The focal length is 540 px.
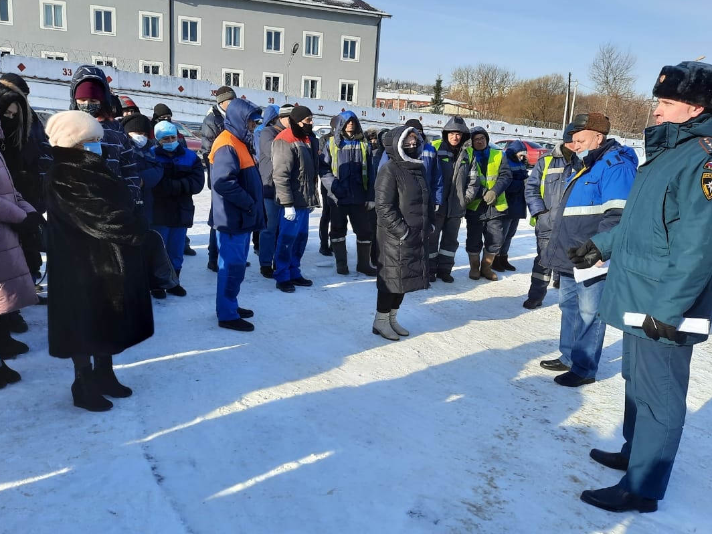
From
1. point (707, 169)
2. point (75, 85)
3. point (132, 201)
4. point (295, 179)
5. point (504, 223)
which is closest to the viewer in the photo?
point (707, 169)

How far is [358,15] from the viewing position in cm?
3449

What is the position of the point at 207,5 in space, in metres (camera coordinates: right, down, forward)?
(-8.92, -15.77, 32.34)

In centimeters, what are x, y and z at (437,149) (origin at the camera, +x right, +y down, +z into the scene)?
(102, -147, 679)

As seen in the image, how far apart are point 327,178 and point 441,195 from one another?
1452 mm

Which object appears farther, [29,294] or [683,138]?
[29,294]

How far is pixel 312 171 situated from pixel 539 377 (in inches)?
132

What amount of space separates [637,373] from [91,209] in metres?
3.00

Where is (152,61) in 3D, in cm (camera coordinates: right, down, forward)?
(-1221, -1229, 3221)

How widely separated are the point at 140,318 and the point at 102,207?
0.74 m

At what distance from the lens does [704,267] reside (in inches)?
93.1

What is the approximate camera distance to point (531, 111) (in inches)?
2489

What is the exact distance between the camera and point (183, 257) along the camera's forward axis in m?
6.90

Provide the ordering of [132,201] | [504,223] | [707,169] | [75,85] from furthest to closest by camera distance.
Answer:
[504,223] > [75,85] > [132,201] > [707,169]

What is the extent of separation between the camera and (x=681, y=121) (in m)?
2.57

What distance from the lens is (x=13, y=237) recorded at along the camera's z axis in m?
4.01

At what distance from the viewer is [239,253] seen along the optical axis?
15.8 feet

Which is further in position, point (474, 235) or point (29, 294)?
point (474, 235)

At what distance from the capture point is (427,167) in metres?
6.17

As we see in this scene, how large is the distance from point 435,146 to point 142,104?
1828cm

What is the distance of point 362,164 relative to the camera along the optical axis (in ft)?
22.4

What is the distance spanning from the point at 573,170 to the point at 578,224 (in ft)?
4.60

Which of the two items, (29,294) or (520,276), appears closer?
(29,294)
